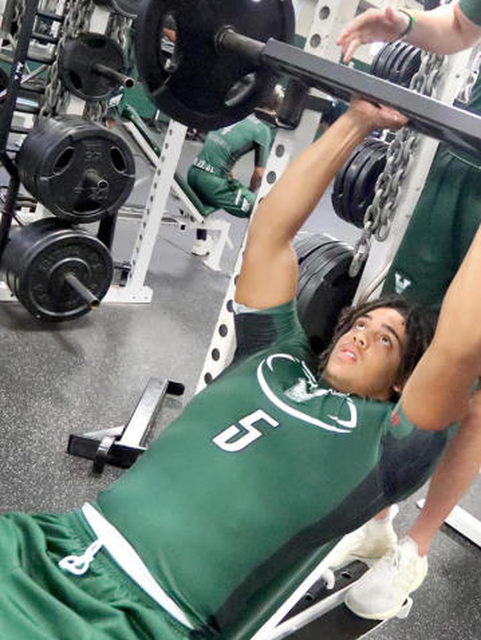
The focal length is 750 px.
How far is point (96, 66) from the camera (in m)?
2.742
